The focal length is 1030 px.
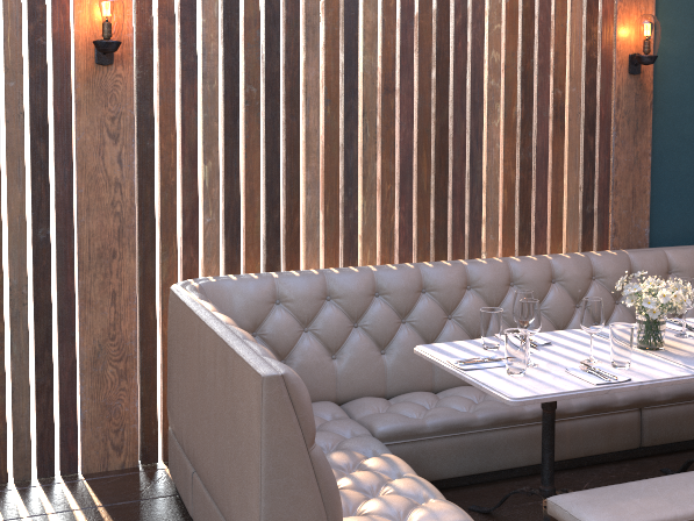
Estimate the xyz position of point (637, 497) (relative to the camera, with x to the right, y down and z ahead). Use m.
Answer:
(0.93, 0.75, 3.31)

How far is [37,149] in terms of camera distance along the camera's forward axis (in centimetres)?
442

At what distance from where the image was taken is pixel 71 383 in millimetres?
4624

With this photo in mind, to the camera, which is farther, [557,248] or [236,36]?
[557,248]

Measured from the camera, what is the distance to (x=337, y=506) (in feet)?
10.6

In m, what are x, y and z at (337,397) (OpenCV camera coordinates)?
(-0.04, 0.61, 4.72)

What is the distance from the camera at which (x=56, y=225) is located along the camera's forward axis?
4493mm

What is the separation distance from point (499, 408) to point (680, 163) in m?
2.01

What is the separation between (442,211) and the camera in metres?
5.11

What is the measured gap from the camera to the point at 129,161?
4.55 metres

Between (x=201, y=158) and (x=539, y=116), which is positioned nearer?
(x=201, y=158)

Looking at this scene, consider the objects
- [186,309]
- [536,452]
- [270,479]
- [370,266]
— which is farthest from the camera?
[370,266]

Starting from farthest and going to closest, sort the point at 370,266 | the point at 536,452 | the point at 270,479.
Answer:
1. the point at 370,266
2. the point at 536,452
3. the point at 270,479

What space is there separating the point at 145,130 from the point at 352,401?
4.96ft

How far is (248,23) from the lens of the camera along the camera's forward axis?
15.2 ft

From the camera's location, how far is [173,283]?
15.4 ft

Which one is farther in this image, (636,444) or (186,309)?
(636,444)

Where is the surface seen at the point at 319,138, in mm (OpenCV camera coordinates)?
(-131, -573, 4835)

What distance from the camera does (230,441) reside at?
3423mm

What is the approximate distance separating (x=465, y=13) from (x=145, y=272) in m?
1.98

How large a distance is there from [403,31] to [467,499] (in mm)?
2175

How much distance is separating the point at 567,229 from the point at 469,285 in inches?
29.0

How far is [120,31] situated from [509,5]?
1952 millimetres
